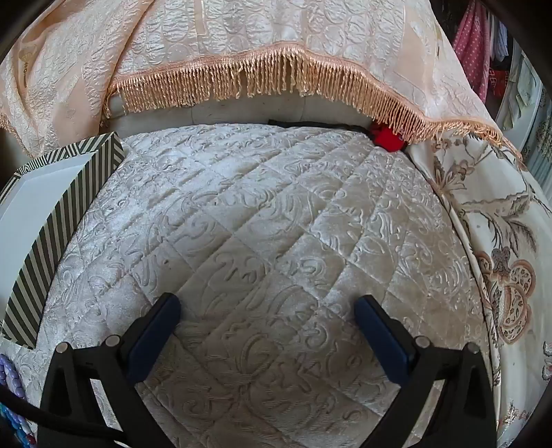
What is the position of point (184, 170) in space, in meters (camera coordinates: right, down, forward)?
(-0.074, -0.059, 0.175)

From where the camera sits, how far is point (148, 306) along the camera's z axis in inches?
4.07

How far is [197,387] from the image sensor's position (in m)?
0.080

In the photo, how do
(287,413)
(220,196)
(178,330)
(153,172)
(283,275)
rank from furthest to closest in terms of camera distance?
1. (153,172)
2. (220,196)
3. (283,275)
4. (178,330)
5. (287,413)

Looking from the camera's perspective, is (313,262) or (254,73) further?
(254,73)

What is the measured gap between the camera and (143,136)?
0.226 metres

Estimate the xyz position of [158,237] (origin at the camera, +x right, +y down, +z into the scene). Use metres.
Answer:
(-0.075, 0.001, 0.132)

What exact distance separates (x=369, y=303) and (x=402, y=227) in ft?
0.295

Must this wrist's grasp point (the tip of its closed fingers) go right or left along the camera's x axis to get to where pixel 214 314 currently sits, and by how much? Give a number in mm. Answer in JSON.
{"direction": "left", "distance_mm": 29}

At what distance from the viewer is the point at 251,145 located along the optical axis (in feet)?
0.661

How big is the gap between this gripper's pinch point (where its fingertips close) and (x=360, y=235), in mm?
74

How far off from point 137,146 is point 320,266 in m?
0.248

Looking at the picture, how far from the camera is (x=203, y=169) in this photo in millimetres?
175

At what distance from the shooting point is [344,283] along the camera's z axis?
115 millimetres

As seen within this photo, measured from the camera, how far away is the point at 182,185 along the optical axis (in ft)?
0.533

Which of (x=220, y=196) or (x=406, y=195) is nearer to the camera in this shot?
(x=220, y=196)

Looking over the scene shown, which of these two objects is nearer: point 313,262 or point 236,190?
point 313,262

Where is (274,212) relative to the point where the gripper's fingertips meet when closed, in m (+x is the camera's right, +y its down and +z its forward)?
(0.004, -0.053, 0.017)

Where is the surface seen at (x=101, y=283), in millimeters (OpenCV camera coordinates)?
(-112, 32, 109)

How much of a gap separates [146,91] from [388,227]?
11.56 inches

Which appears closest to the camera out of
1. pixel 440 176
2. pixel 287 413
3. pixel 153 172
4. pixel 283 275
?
pixel 287 413

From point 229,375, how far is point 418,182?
27.4 cm

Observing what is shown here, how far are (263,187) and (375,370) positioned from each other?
14.6 cm

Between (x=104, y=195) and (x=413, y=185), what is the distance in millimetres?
332

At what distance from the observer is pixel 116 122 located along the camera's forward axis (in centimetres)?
20.8

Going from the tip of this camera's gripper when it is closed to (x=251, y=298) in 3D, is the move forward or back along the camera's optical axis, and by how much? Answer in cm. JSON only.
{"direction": "back", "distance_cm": 2.0}

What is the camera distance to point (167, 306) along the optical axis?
0.297 feet
